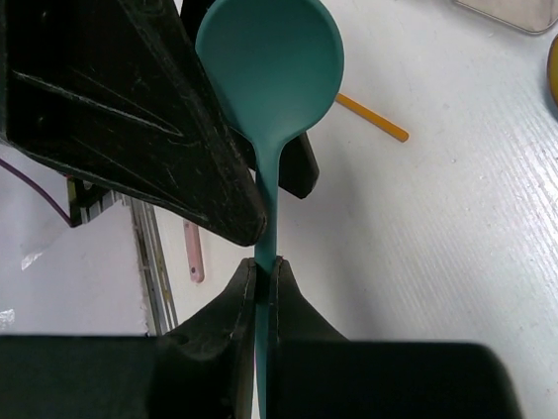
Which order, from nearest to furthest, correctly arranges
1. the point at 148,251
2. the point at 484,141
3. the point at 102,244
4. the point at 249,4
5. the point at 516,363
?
1. the point at 249,4
2. the point at 516,363
3. the point at 484,141
4. the point at 148,251
5. the point at 102,244

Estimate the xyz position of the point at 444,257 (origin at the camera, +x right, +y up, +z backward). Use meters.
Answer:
(0.112, -0.032, -0.258)

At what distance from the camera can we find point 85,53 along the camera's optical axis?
0.363 ft

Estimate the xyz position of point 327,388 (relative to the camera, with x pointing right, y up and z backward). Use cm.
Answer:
(0.4, -1.4, -3.0)

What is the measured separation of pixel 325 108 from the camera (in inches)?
4.64

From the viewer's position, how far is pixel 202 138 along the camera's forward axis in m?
0.106

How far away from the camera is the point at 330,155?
0.322m

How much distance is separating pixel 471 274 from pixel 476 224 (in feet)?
0.109

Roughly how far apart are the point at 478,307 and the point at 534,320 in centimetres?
3.1

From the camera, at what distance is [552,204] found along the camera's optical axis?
22.9cm

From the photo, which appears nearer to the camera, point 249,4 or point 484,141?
point 249,4

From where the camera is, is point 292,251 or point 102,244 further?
point 102,244

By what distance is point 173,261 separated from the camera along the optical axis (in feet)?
1.330

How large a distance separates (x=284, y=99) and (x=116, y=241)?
0.400 m

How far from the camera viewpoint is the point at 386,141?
29.6 cm

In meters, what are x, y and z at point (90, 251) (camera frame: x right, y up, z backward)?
(-0.238, -0.053, -0.489)

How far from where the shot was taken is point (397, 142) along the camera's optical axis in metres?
0.292

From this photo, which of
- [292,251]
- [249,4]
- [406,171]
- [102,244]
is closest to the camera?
[249,4]

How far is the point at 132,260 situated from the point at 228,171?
37.1 centimetres

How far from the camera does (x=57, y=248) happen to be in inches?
21.15

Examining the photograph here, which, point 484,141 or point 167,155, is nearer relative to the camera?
point 167,155

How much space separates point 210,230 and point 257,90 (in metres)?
0.044

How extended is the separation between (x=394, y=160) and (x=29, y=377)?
0.284 metres
